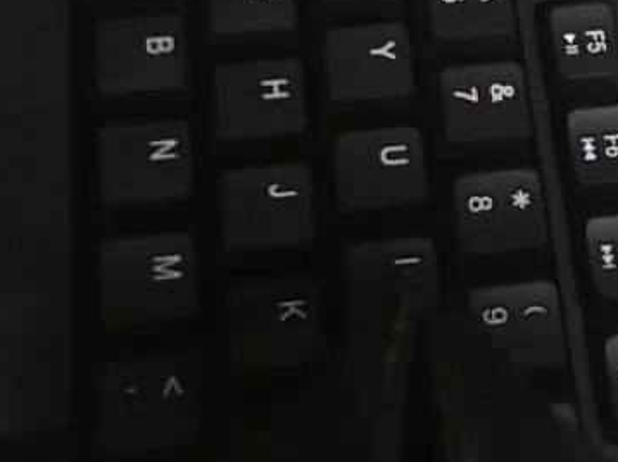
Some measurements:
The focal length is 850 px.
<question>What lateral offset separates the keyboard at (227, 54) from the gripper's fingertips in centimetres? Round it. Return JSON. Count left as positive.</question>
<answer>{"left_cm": 3}</answer>
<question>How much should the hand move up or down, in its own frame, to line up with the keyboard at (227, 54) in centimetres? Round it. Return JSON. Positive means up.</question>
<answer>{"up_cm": 4}</answer>
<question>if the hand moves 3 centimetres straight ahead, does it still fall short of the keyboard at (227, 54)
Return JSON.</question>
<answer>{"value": true}</answer>
